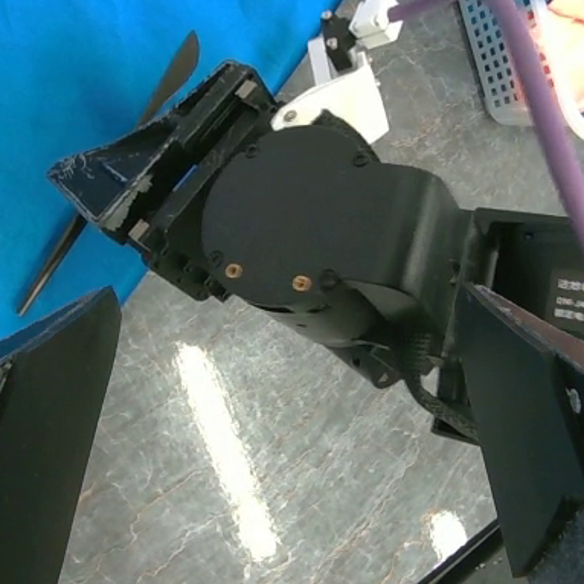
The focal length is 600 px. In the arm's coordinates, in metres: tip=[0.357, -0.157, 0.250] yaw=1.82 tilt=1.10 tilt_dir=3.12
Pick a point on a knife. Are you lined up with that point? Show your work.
Knife: pixel (177, 75)
Where the gripper would land if lowered vertically: (260, 301)
Error right in the picture ~ 0.036 m (measured in the arm's xy plane; from this camera angle, the point appears left of the landing spot)
Error up in the picture ~ 0.155 m
Picture right, in the arm's axes = (cos(yaw), sin(yaw)) = (cos(1.82), sin(1.82)) = (-0.247, 0.969)
Picture up, in the arm's axes = (-sin(yaw), cos(yaw)) = (-0.969, -0.247)
Move = error right * picture right + error up * picture up = 0.036 * (-0.247, 0.969) + 0.155 * (-0.969, -0.247) = (-0.159, -0.003) m
Target = tip + move = (0.357, -0.157) + (-0.159, -0.003) = (0.198, -0.160) m
Length of the move = sqrt((-0.159)**2 + (-0.003)**2) = 0.159 m
Lined up (within 0.02 m)? 0.159 >= 0.02, so no
